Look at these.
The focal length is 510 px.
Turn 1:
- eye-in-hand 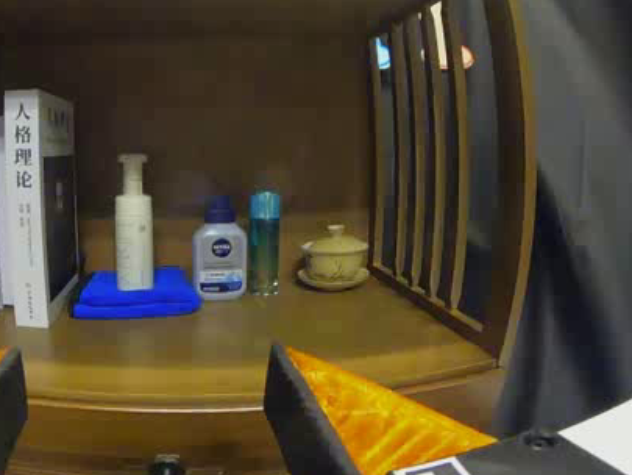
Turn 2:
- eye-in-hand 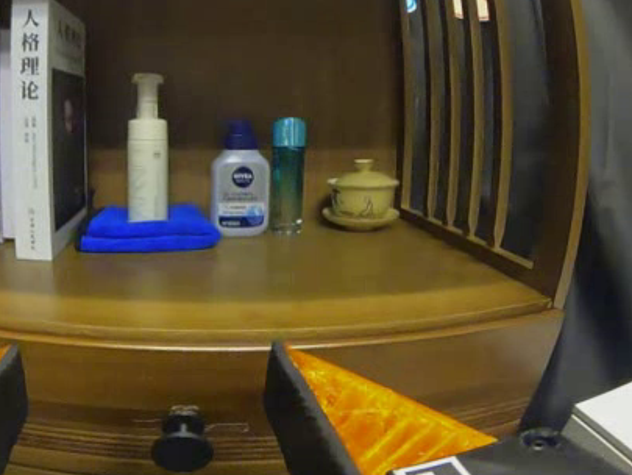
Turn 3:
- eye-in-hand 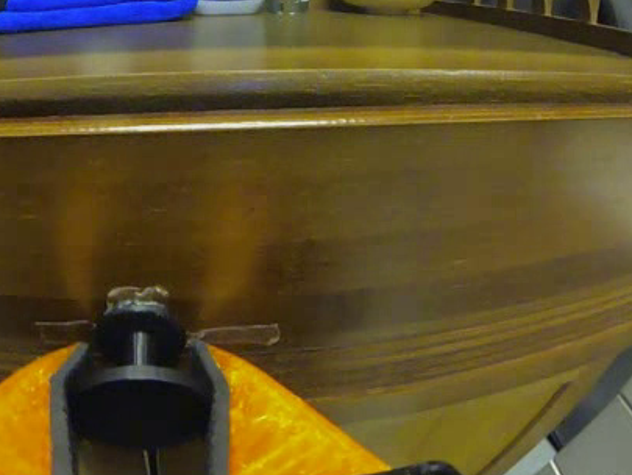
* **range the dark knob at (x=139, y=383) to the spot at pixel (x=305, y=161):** 8.1 cm
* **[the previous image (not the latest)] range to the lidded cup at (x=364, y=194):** 57.1 cm
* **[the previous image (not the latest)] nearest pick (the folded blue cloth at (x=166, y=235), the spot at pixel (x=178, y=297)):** The spot at pixel (x=178, y=297)
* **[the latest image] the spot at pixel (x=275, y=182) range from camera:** 14.4 cm
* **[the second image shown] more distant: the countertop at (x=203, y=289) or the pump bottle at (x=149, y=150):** The pump bottle
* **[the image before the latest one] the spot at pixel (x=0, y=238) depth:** 43.1 cm
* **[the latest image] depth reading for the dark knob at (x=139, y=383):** 11.9 cm
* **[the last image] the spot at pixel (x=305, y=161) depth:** 14.2 cm
